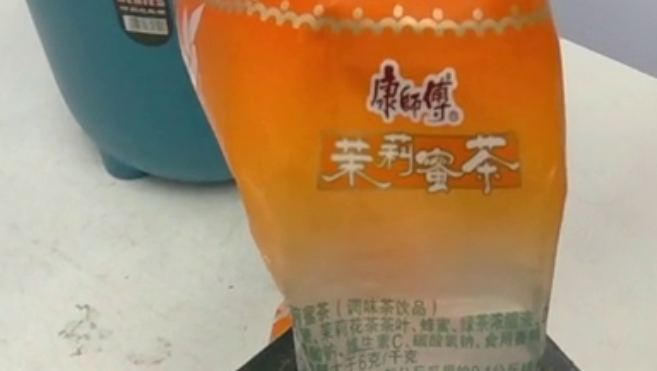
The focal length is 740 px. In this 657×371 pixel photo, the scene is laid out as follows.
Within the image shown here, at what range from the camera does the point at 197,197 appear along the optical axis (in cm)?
56.2

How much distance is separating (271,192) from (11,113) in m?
0.575

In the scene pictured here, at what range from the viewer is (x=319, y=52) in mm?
84

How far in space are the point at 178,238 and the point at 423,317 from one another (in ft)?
1.485

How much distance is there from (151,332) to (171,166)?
118mm

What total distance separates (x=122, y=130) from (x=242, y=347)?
16.4 cm

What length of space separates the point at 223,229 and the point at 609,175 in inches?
12.51

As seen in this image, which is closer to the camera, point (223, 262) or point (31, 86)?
point (223, 262)

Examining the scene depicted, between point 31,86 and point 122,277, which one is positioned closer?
point 122,277

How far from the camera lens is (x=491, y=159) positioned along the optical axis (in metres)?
0.087

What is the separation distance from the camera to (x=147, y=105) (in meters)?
0.487

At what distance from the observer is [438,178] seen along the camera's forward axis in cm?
8.8

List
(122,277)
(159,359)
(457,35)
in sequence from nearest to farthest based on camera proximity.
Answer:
(457,35) < (159,359) < (122,277)

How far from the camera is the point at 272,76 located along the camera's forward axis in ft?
0.287

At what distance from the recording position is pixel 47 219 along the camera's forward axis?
0.540 metres

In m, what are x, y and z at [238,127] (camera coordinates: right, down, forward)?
(-0.010, -0.007, 0.094)

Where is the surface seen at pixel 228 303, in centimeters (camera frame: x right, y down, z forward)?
(-6.4, 7.8, 49.5)

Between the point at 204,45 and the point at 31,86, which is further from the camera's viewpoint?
the point at 31,86

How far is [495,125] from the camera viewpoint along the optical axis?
8.6 cm

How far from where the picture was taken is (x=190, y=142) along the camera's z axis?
1.678 feet

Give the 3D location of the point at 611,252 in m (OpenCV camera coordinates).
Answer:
(0.216, 0.050, 0.540)

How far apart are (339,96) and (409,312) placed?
0.030 m

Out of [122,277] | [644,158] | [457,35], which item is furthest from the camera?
[644,158]
